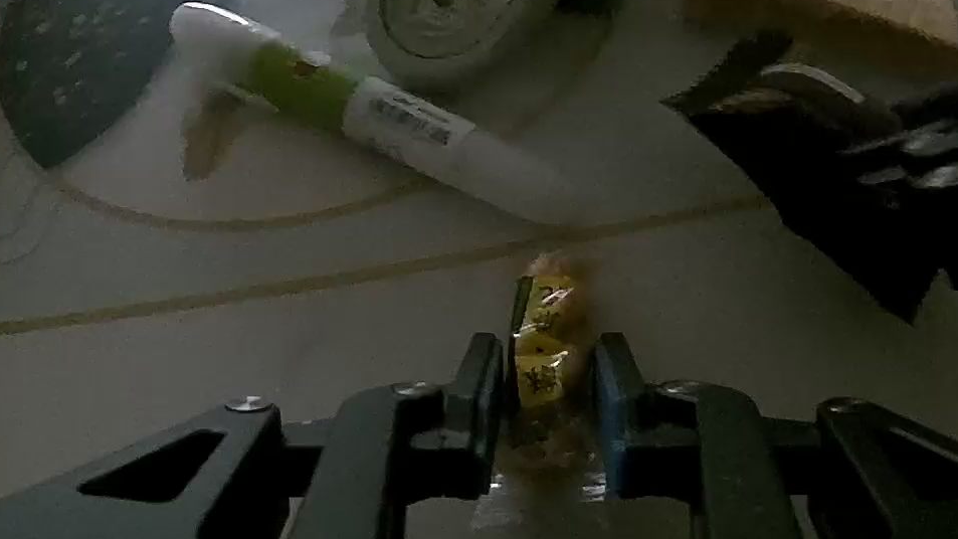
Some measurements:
Query: How much is the width of the green-and-white tube at (232, 48), in cm? Format: JSON
Result: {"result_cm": 1.7}
Query: How far off is the green-and-white tube at (232, 48) from whoever took this picture, in cm? Format: JSON
Result: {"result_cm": 19.5}
